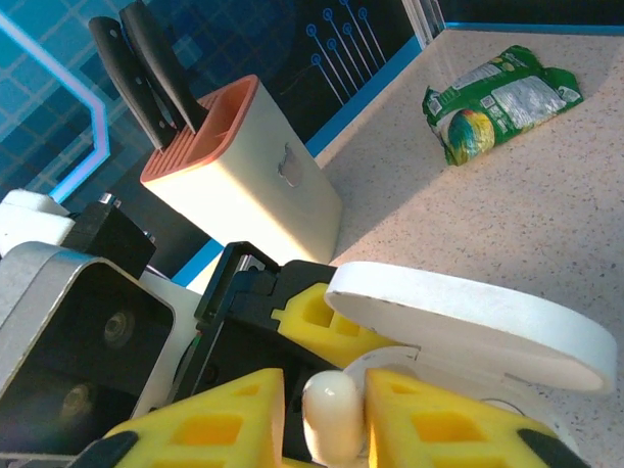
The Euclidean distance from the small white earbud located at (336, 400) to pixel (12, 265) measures 0.077 m.
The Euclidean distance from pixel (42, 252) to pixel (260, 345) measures 0.077 m.
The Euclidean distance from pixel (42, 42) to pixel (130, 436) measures 0.563 m.
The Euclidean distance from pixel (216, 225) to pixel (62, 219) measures 0.337 m.
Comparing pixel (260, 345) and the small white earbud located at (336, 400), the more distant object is pixel (260, 345).
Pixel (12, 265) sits 0.088 m from the camera.
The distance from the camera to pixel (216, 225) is 0.443 m.
